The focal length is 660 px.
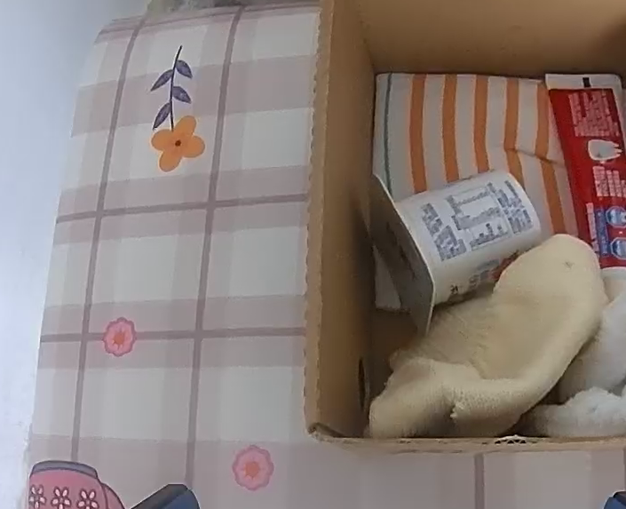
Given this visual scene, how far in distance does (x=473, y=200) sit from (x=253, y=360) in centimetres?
13.4

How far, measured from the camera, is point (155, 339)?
0.347 metres

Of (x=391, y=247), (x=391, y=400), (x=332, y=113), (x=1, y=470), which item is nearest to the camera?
(x=391, y=400)

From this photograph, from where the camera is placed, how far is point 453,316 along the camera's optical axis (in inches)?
11.31

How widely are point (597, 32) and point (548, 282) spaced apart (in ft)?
0.503

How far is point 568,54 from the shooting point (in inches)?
12.85

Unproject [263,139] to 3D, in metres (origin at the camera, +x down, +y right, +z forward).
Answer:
(-0.066, -0.029, 0.377)

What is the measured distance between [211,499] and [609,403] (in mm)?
195

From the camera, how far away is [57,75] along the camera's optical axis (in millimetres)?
802

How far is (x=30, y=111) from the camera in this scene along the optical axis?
755mm

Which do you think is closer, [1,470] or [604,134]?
[604,134]

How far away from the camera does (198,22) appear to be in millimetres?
420

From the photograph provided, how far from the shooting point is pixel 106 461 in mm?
330

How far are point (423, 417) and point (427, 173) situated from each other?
154 millimetres

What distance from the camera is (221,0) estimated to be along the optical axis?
1018 millimetres

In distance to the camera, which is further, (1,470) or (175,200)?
(1,470)

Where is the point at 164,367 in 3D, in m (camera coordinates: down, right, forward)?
(0.057, -0.078, 0.340)

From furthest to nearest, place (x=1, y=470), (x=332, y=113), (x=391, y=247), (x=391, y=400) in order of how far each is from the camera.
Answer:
(x=1, y=470), (x=391, y=247), (x=332, y=113), (x=391, y=400)

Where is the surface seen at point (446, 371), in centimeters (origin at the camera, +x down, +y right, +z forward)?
(4.0, 4.6, 22.5)

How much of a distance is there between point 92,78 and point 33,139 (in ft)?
1.304

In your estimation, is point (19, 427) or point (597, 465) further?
point (19, 427)

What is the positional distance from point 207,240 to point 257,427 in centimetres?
10.6

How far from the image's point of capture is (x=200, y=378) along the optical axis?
0.334 m
